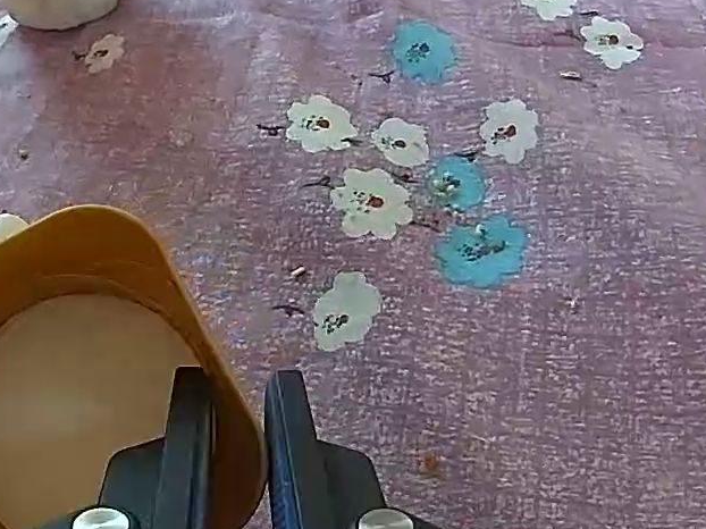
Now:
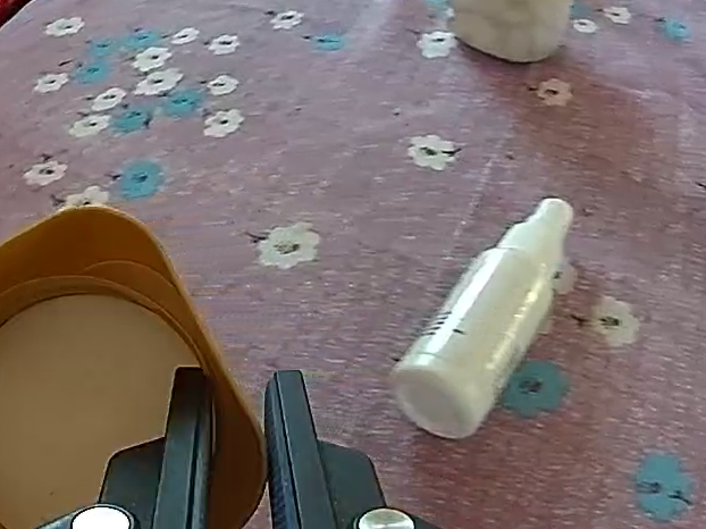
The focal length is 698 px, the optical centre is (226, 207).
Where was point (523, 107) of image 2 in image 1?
[61, 84]
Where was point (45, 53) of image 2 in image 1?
out of view
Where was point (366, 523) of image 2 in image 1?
on the gripper
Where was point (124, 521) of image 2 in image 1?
on the gripper
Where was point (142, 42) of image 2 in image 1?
out of view
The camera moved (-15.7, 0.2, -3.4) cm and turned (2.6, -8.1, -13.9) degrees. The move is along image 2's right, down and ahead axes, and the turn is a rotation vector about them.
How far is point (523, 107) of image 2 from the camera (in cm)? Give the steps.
Match in image 1: (61, 84)
Lens distortion: too large to triangulate
Estimated depth ≈ 31.0 cm
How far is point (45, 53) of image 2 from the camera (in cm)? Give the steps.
Match in image 1: out of view, so can't triangulate
Estimated depth ≈ 41.8 cm
